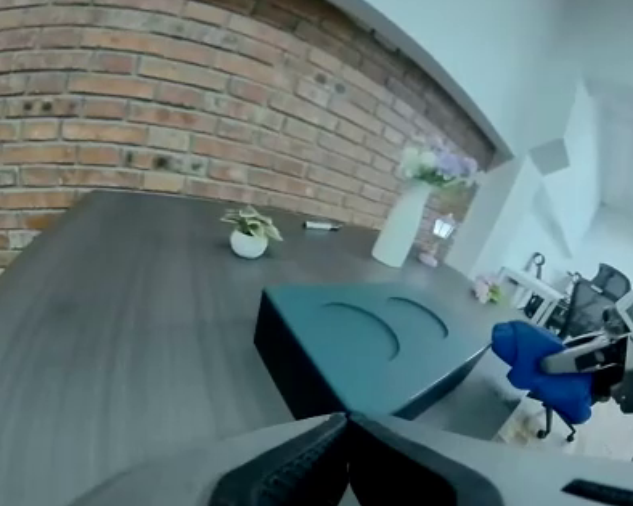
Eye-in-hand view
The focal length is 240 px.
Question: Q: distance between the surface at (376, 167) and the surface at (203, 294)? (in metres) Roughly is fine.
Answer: 0.84 metres

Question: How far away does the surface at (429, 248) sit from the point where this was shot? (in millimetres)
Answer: 818 millimetres

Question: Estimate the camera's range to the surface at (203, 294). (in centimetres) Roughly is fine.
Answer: 29 centimetres

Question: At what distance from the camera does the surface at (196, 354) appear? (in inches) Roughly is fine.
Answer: 8 inches

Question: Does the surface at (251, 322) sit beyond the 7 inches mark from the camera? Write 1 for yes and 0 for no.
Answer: 1

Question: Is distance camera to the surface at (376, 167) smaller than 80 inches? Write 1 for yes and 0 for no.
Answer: 1

